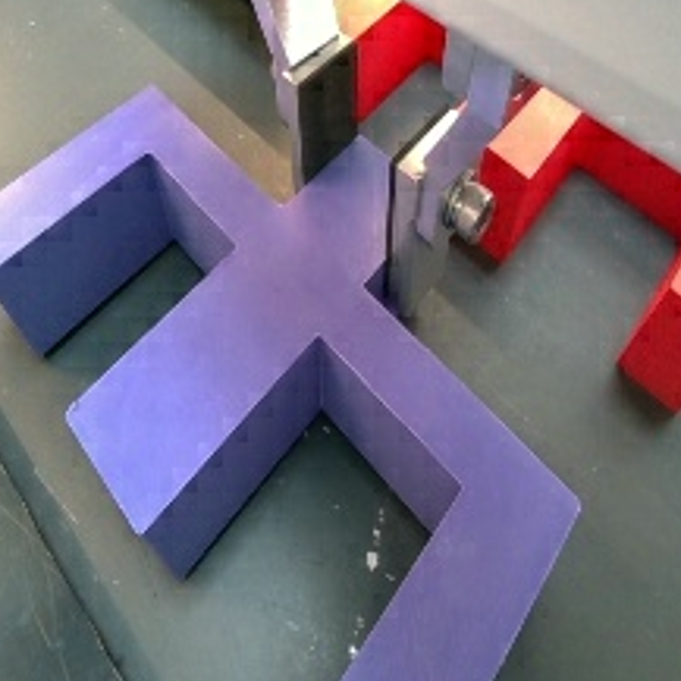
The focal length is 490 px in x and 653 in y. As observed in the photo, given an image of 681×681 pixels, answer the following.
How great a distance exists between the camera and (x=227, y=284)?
0.13m

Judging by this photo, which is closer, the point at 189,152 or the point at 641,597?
the point at 641,597

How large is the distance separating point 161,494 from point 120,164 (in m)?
0.09

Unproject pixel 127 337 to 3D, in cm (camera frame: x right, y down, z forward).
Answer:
(-6.9, -0.1, 15.9)

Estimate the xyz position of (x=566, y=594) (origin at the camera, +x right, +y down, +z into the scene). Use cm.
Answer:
(5.8, 4.9, 12.6)

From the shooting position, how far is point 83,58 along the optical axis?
0.22m

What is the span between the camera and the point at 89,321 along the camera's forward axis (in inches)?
6.35

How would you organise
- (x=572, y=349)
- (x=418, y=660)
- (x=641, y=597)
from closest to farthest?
(x=418, y=660) < (x=641, y=597) < (x=572, y=349)

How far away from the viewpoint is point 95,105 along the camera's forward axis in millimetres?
205

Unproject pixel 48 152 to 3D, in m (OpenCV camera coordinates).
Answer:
(-0.116, -0.056, 0.193)

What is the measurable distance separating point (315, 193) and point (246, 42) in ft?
0.34

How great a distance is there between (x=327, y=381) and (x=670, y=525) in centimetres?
9.8

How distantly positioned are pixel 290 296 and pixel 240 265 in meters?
0.02

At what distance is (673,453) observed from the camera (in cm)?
14.1

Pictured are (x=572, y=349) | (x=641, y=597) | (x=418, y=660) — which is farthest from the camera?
(x=572, y=349)

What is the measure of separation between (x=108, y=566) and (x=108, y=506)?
0.49 inches

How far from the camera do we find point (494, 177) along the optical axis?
15.4 cm

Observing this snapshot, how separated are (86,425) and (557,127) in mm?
149

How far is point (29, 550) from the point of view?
11.8 cm

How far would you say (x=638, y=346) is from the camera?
144mm

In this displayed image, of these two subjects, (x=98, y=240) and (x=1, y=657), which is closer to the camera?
(x=1, y=657)

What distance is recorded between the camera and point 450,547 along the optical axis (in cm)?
10.4
